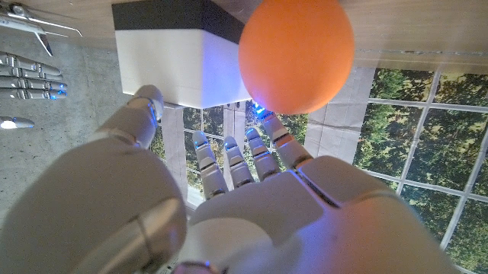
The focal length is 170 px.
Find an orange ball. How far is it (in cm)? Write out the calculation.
Position in the image: (297, 38)
Endpoints: (239, 57), (353, 57)
Size in pixels = 353 - 239 = 114 px
True size ~ 6.8 cm
Distance = focal length * true size / size in pixels = 170 * 6.8 / 114 = 10.1 cm
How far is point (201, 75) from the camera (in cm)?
14.7
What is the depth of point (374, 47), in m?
0.236
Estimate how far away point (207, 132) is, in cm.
77.6
